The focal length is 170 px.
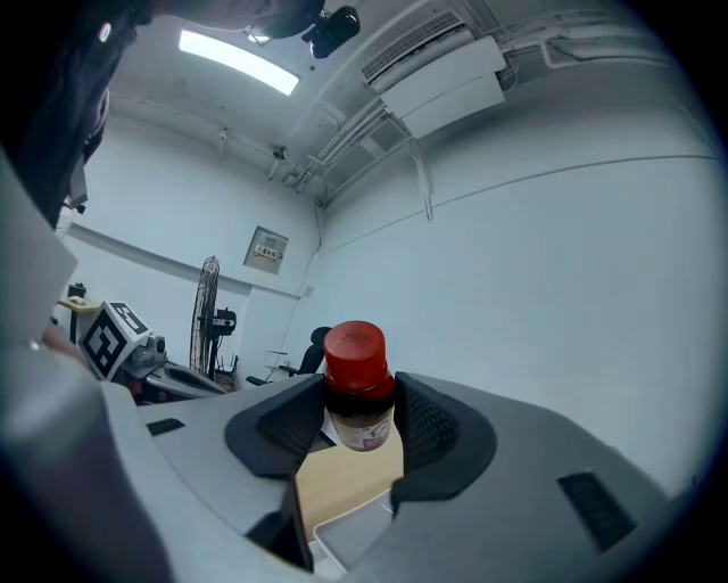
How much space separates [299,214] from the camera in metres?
2.330

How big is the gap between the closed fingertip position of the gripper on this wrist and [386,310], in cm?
117.8

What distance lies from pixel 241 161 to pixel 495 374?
331.3 centimetres

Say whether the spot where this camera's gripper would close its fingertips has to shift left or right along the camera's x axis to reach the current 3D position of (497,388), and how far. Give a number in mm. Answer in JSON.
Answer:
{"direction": "right", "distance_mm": 629}

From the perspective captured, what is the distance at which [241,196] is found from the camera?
1.772 m

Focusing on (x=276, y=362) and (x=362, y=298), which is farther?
(x=276, y=362)

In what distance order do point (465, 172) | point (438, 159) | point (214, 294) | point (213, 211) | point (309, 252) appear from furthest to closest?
point (309, 252)
point (213, 211)
point (438, 159)
point (465, 172)
point (214, 294)

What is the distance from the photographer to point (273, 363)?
196.0 cm

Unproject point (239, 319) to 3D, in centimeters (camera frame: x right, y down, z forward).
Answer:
(-149.6, 36.9, 178.4)

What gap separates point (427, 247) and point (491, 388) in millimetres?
928

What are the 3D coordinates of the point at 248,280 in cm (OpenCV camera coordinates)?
(-138.9, -9.5, 183.9)

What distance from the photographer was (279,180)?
211.2 centimetres

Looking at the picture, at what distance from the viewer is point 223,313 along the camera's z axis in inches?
33.66

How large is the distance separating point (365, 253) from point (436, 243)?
707 mm

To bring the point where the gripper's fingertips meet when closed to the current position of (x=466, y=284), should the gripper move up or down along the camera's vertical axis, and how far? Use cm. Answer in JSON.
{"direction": "up", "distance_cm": 7.8}

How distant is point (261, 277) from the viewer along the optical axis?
1.944 metres

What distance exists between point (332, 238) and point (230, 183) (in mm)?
1548

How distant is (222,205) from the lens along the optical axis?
1.615 meters

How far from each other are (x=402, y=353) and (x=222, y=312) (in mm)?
1148

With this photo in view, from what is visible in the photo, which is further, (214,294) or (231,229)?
(231,229)

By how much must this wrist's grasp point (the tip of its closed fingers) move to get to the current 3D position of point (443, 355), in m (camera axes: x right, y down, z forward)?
(0.443, 0.320, 0.766)

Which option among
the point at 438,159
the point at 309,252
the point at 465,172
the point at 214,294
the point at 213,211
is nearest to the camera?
the point at 214,294

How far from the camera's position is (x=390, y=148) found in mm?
1684

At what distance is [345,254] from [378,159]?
1.149 metres

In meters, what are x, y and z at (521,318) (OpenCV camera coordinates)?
(0.731, 0.138, 0.632)

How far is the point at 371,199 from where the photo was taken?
180.6cm

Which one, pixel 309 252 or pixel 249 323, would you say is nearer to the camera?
pixel 249 323
